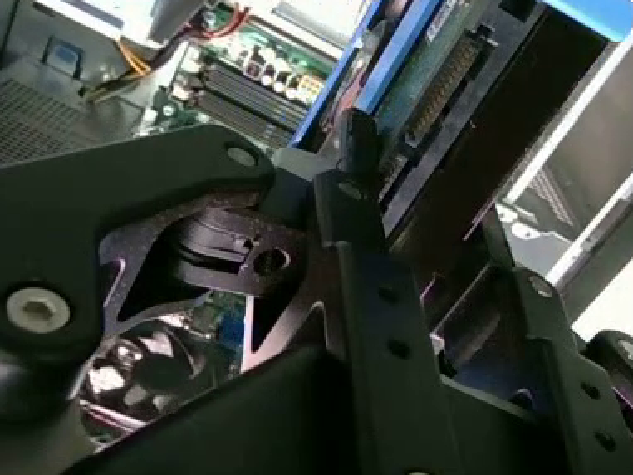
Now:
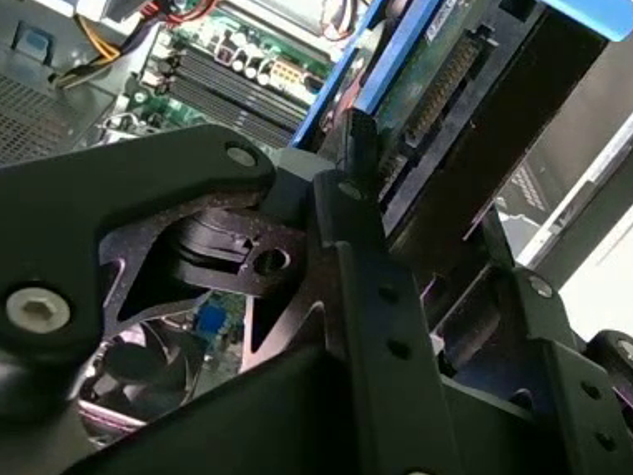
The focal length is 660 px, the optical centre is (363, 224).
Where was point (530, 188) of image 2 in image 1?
[558, 203]
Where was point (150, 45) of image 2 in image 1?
[179, 60]
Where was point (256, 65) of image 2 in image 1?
[284, 79]
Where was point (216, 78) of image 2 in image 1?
[244, 92]
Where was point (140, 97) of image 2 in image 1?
[168, 110]
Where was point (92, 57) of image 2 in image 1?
[121, 71]
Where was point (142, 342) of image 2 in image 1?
[169, 353]
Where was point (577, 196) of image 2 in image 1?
[609, 214]
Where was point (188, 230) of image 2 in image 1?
on the gripper
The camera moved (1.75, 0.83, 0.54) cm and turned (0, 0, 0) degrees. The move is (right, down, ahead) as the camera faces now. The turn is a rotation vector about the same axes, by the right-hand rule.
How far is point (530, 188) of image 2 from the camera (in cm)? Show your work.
In image 1: (558, 203)
Lens distortion: small
With the camera's turn undone = (558, 203) rotated by (0, 0, 0) degrees = (558, 203)
Shift in x = 558 - 530 = 28 px
Pixels from centre = 558 - 363 = 195 px
Depth = (focal length × move right - pixels from centre × move ahead) / shift = (660 × 1.75 - 195 × 0.54) / 28 = (1155 - 105.3) / 28 = 1049.7 / 28 = 37.5 cm
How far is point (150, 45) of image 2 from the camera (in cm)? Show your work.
In image 1: (179, 60)
Lens distortion: small
With the camera's turn undone = (179, 60) rotated by (0, 0, 0) degrees = (179, 60)
Shift in x = 179 - 150 = 29 px
Pixels from centre = 179 - 363 = -184 px
Depth = (focal length × move right - pixels from centre × move ahead) / shift = (660 × 1.75 - (-184) × 0.54) / 29 = (1155 - (-99.36)) / 29 = 1254.36 / 29 = 43.3 cm
